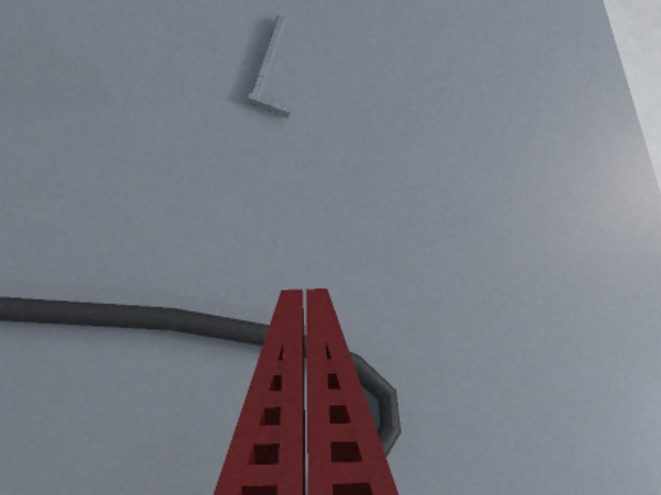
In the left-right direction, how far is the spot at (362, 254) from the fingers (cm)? Something like 2.0cm right.
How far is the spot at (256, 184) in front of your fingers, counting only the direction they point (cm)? Looks like 9.0cm.
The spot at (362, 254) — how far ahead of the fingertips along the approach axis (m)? 0.078m in the pointing direction.
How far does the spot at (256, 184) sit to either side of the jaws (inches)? Should be 0.6in left.
